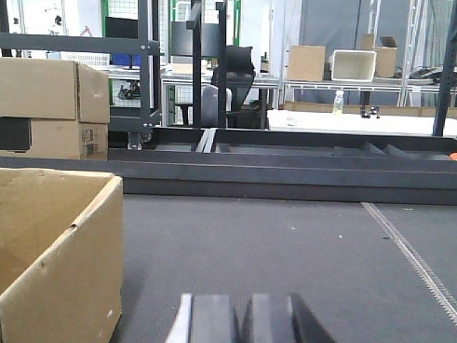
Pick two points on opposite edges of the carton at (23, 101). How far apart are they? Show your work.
Actual span ≈ 22.3 cm
Edges: (21, 155), (25, 58)
Apparent span = √((25 - 21)² + (155 - 58)²) = 97 px
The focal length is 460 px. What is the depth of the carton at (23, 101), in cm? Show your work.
Depth = focal length × actual span / apparent span = 460 × 22.3 / 97 = 105.8 cm
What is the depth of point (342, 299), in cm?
65.8
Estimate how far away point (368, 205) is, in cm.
102.9
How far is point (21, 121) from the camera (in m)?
1.076
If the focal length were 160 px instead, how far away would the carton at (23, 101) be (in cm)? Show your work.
Depth = focal length × actual span / apparent span = 160 × 22.3 / 97 = 36.8 cm
